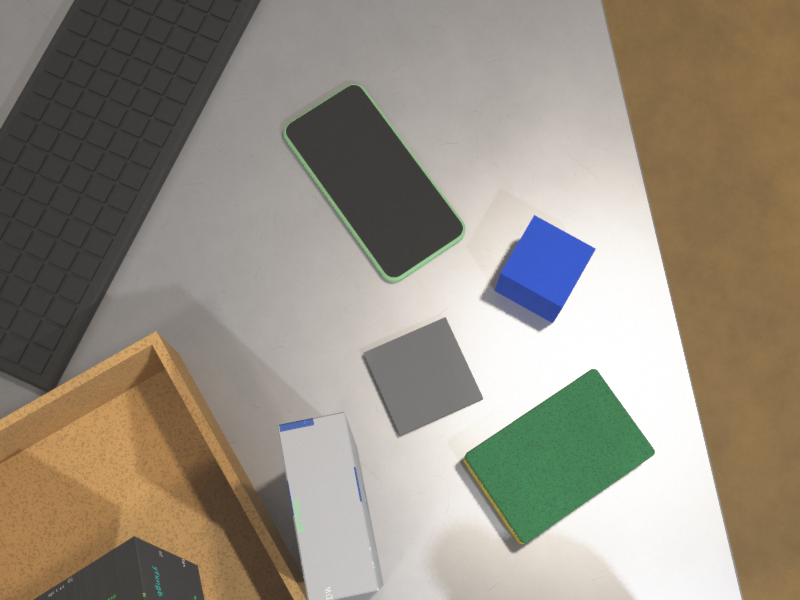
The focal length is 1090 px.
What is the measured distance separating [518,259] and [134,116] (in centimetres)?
31.1

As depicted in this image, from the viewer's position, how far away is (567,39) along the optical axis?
0.858 m

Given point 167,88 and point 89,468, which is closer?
point 89,468

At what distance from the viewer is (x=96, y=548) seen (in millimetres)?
760

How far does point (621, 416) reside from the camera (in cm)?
75.9

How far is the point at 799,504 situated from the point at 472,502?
2.809ft

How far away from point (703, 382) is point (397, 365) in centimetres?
83.4

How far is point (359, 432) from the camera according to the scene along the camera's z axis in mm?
783

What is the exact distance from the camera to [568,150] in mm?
835

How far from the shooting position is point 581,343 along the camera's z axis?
79.9 cm

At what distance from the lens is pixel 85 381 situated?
0.716 m

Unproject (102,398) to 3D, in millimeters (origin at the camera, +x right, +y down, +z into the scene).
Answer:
(-211, 70, 770)

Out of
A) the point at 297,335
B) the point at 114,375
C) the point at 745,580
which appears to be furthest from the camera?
the point at 745,580

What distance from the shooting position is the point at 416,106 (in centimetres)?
84.4

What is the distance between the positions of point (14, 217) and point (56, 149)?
0.060 metres

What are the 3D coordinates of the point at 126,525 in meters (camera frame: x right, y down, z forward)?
(-0.192, 0.159, 0.764)
